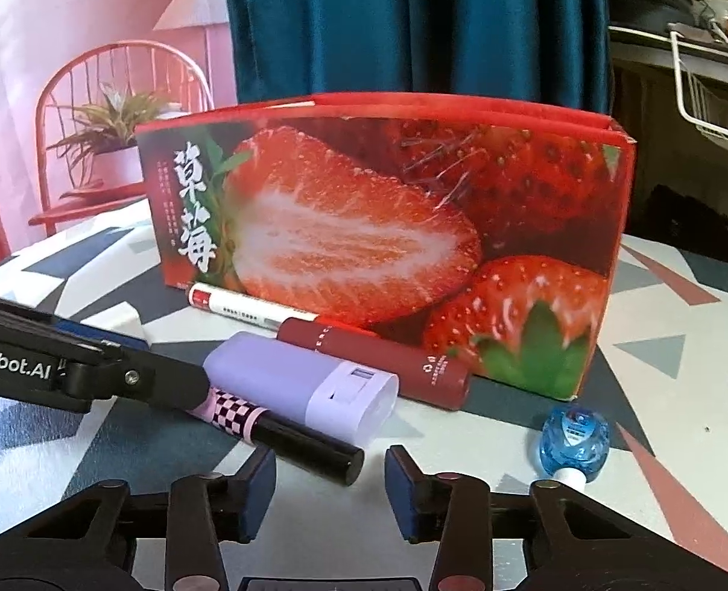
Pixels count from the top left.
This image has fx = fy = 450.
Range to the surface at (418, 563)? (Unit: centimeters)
I'd estimate 13.1 cm.
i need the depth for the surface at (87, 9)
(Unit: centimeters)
Maybe 67.3 cm.
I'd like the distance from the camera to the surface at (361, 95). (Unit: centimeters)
41.6 cm, roughly.
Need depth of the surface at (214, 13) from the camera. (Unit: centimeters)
The surface at (214, 13) sits about 82.4 cm away.
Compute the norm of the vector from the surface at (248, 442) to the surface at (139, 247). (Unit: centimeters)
About 31.3 cm, straight-line.
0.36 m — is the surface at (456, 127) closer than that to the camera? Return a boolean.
True
